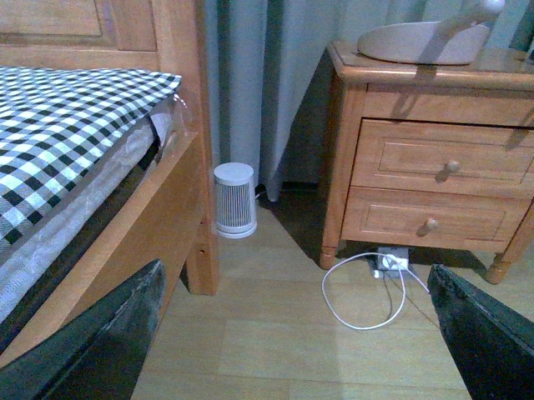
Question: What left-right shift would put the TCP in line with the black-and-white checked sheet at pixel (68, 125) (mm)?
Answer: left by 176 millimeters

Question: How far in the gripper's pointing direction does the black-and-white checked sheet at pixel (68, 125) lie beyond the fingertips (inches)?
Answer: 7.7 inches

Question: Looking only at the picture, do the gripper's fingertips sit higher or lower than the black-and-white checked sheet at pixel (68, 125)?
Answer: lower

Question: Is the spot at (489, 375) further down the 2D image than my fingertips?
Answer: yes

